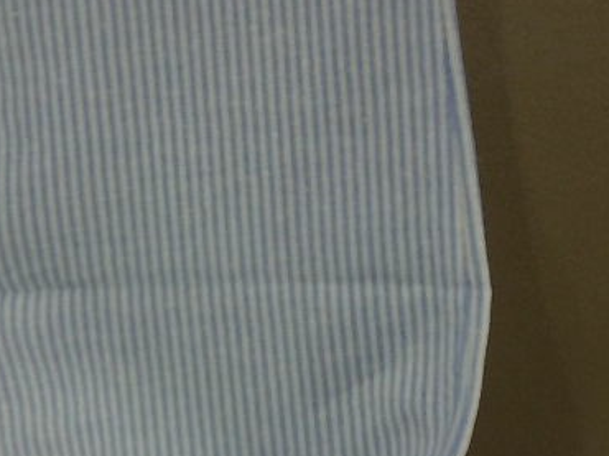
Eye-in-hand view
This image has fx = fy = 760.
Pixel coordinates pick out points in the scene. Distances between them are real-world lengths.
[INFO] Distance (the spot at pixel [506, 135], the spot at pixel [405, 63]): 0.026 m
[INFO] depth reading for the spot at pixel [484, 264]: 0.163 m
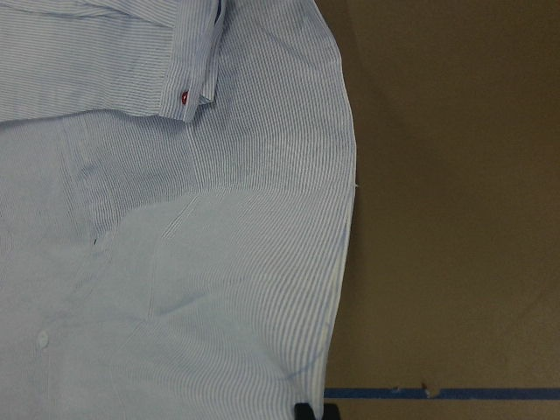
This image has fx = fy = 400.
[INFO] Distance (the spot at pixel [357, 133], the spot at pixel [260, 101]): 0.084 m
[INFO] depth reading for the spot at pixel [299, 205]: 0.307 m
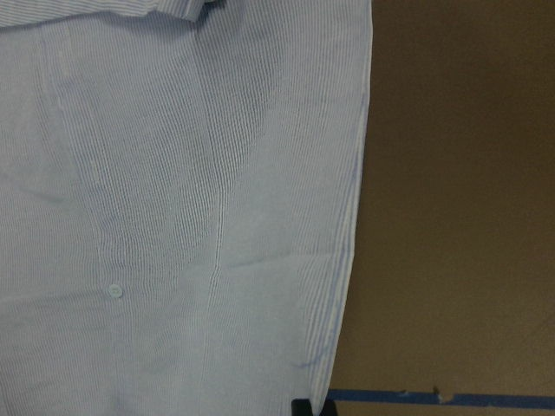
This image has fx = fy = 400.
[INFO] Distance (the spot at pixel [269, 72], the spot at pixel [214, 224]): 0.126 m
[INFO] depth reading for the spot at pixel [214, 224]: 0.325 m
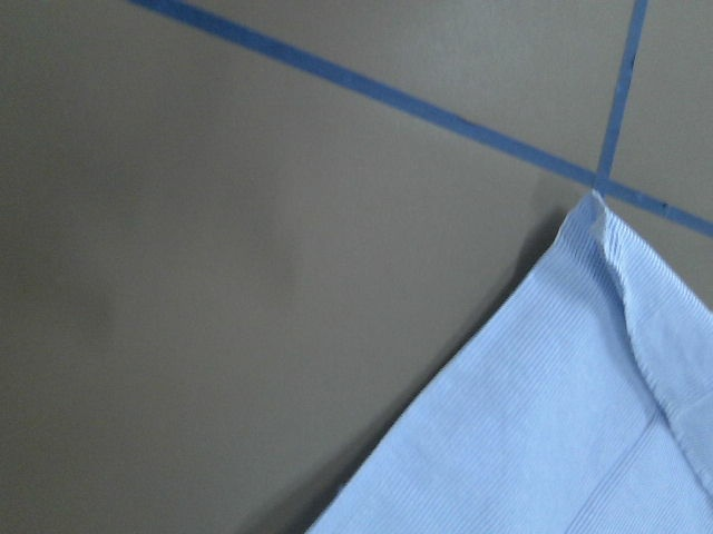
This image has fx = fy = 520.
[INFO] Distance (the spot at pixel [650, 508], the spot at pixel [205, 439]): 0.262 m
[INFO] depth reading for the spot at pixel [75, 491]: 0.226 m
